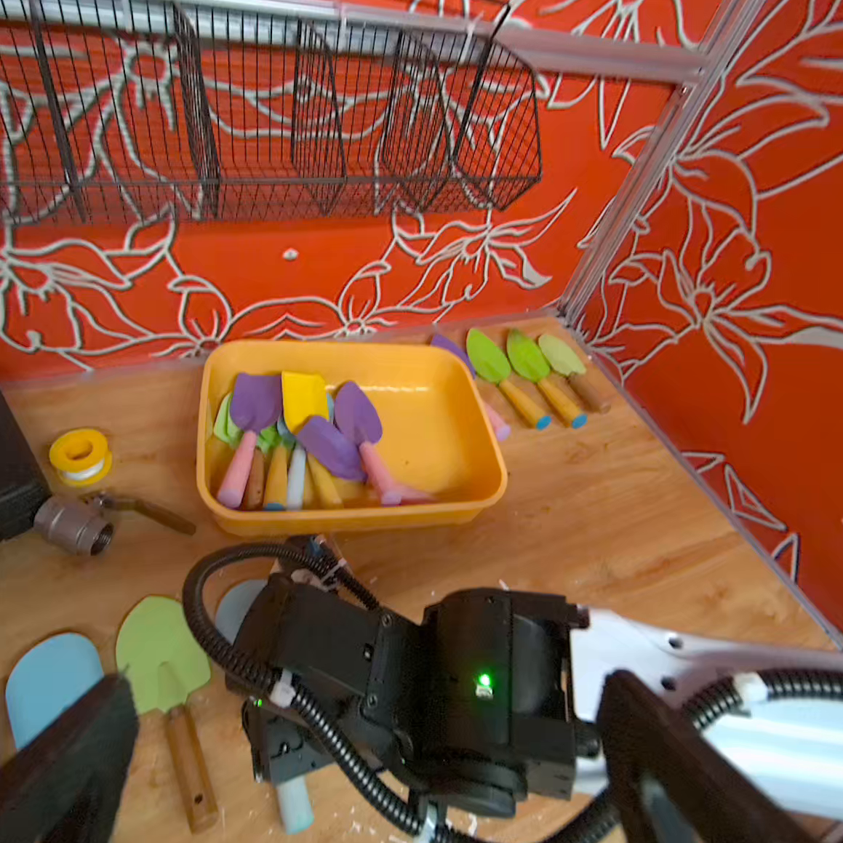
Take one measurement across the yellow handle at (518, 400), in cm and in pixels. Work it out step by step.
Physical size ≈ 9.6 cm
Edges: (499, 383), (545, 426)
Size in the image = √((545 − 499)² + (426 − 383)²) = 63 px
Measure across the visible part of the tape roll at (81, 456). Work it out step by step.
Physical size ≈ 6.4 cm
Edges: (67, 432), (95, 481)
Size in the image = √((95 − 67)² + (481 − 432)²) = 56 px
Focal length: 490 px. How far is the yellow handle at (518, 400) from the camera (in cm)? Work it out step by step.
Depth = focal length × physical size / size in the image = 490 × 9.6 / 63 = 74.7 cm
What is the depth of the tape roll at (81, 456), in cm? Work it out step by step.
Depth = focal length × physical size / size in the image = 490 × 6.4 / 56 = 56.0 cm
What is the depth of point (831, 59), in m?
0.584
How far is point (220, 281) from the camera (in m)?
0.657
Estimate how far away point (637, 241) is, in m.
0.854
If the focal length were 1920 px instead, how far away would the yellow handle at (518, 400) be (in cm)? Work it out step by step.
Depth = focal length × physical size / size in the image = 1920 × 9.6 / 63 = 292.6 cm
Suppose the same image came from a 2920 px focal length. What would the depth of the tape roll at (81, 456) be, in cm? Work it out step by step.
Depth = focal length × physical size / size in the image = 2920 × 6.4 / 56 = 333.7 cm
